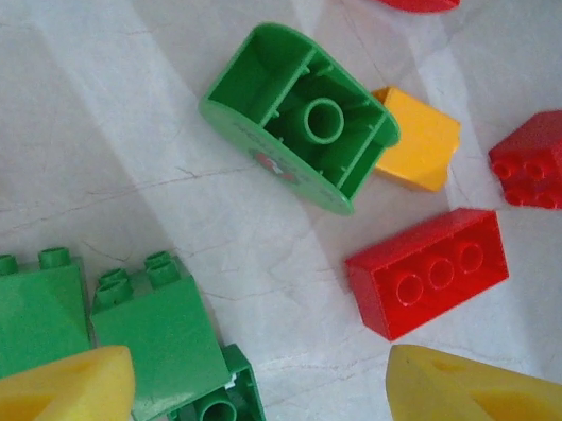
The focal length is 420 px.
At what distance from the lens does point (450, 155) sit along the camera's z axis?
0.18 m

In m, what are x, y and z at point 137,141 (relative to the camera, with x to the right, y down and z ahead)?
(-0.051, -0.024, 0.145)

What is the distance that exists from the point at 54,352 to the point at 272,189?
9.4 centimetres

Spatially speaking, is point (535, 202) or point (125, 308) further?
point (535, 202)

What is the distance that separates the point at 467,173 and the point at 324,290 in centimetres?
8.9

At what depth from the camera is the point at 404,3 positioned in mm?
168

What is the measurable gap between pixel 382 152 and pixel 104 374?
0.11m

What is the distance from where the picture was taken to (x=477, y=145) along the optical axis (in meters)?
0.20

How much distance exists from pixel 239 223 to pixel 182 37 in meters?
0.07

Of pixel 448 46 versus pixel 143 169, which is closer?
pixel 143 169

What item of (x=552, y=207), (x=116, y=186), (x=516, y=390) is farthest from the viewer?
(x=552, y=207)

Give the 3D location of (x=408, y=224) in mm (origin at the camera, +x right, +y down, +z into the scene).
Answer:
(57, 6, 191)

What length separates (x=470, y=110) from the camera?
19.8 cm

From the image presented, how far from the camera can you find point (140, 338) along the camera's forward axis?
0.12 m

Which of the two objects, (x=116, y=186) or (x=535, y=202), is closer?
(x=116, y=186)

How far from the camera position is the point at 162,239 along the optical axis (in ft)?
0.50

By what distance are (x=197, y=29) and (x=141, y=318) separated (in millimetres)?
102

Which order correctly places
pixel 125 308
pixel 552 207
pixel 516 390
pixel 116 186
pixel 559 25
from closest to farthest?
pixel 516 390, pixel 125 308, pixel 116 186, pixel 552 207, pixel 559 25

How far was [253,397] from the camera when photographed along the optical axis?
14.7 cm

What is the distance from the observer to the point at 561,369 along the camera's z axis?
23.9 cm

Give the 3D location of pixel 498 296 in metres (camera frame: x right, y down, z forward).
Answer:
(0.110, 0.043, 0.216)

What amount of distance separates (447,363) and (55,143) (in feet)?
0.43

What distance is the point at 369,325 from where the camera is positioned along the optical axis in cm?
17.7
